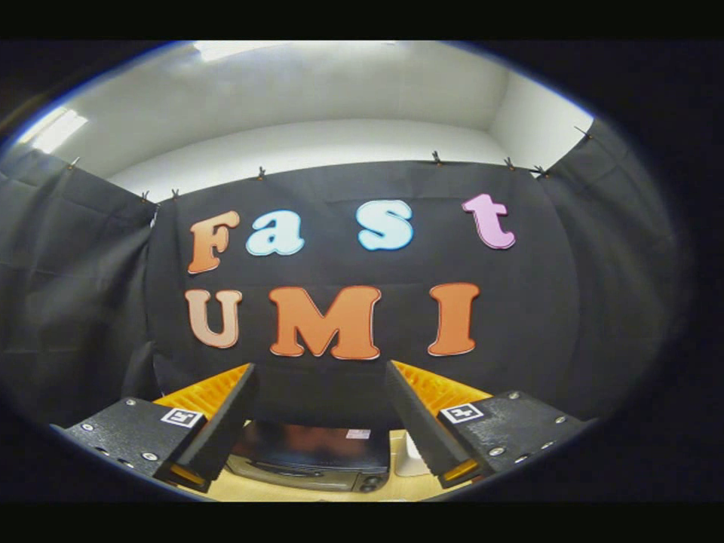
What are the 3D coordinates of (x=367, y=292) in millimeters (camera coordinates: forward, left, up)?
(716, -17, -69)

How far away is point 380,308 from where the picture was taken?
2.328 ft

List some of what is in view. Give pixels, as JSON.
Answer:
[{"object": "pale wooden tabletop", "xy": [314, 494]}, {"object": "black cloth booth wall", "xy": [58, 302]}, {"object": "dark glossy-topped toaster oven", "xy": [311, 456]}]

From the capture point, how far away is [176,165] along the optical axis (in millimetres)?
1431

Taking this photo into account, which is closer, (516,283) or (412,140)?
(516,283)

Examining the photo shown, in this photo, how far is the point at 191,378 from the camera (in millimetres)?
667

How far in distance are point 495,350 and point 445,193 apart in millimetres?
627

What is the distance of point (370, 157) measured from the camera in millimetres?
1631

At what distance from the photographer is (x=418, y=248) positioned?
0.751 m

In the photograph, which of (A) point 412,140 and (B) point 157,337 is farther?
(A) point 412,140

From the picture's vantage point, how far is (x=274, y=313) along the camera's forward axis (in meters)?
0.703

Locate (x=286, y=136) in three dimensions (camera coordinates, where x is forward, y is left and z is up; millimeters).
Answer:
(1603, 538, 1224)

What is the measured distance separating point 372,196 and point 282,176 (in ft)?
1.110

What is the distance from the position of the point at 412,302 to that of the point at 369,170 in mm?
533

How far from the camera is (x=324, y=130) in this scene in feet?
5.454

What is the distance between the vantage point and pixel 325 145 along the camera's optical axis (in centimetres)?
161.8

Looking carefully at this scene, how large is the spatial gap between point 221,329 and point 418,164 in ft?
3.199

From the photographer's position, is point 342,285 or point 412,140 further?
point 412,140
